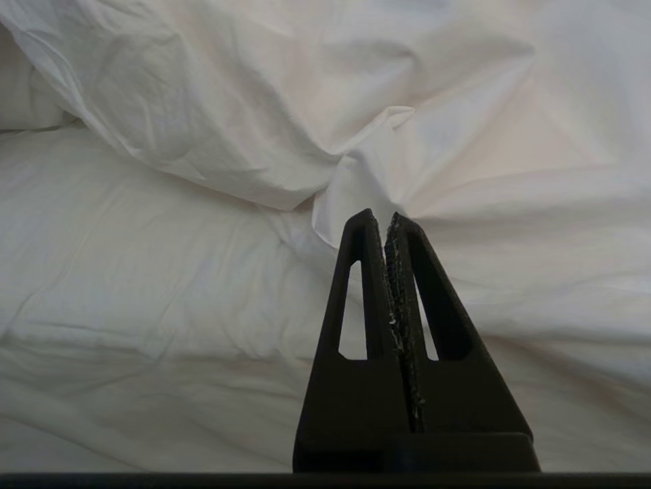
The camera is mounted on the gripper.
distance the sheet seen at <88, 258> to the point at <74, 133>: 14.8 cm
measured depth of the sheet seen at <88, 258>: 30.8 cm
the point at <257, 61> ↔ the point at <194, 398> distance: 23.1 cm
